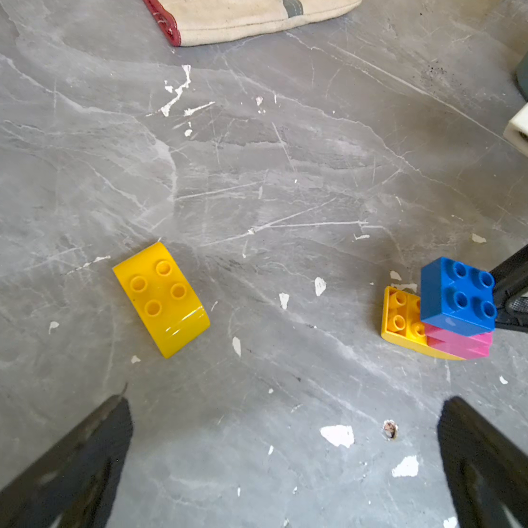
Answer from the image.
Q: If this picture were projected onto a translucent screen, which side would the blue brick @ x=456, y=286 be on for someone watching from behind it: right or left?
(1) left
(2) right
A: 1
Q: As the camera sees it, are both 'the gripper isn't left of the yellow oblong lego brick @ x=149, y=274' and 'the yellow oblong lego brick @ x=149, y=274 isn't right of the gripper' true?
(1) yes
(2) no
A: 1
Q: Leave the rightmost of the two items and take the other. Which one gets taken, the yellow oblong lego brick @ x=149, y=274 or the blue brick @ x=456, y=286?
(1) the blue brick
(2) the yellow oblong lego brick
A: 2
